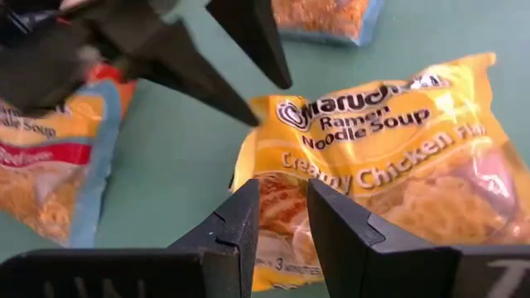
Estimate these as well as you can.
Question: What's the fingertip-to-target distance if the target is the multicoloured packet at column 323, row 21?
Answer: 0.175 m.

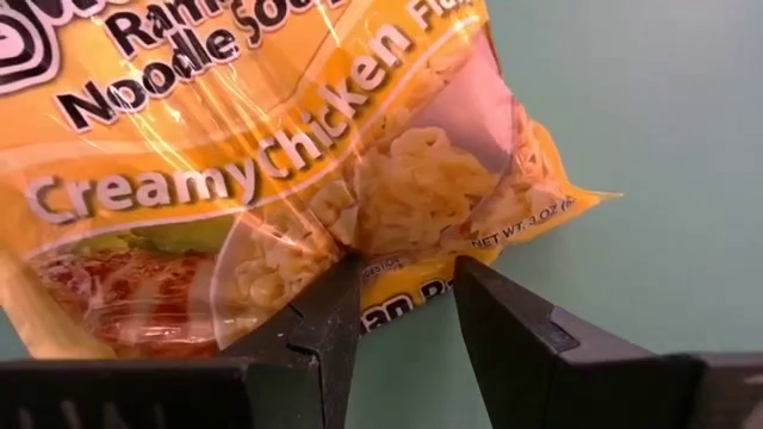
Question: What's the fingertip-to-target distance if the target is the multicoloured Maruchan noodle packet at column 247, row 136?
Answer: 0.058 m.

